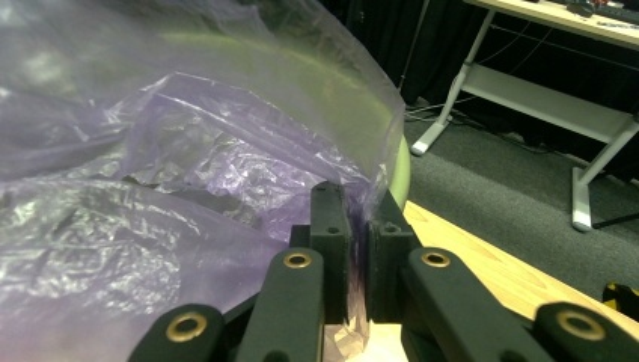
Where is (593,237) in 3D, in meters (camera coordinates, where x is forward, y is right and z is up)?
(1.392, 1.174, -0.242)

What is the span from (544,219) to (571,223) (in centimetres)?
11.8

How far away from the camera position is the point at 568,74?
5.211 ft

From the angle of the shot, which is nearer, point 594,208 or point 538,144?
point 594,208

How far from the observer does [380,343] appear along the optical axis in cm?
29.0

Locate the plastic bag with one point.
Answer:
(151,151)

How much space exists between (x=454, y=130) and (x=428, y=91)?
301 mm

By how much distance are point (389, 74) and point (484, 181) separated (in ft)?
3.018

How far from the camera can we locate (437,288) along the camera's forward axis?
0.200ft

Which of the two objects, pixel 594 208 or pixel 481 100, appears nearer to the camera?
pixel 594 208

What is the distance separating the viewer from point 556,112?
1.577 meters

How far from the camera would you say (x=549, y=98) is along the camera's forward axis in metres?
1.584

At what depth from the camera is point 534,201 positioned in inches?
59.82

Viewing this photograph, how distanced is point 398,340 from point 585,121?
176.6cm

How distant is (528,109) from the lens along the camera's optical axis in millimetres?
1627

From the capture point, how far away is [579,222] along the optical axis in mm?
1394

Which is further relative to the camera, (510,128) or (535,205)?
(510,128)

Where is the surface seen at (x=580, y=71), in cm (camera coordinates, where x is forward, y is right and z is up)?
(155.6, 125.5, 52.3)
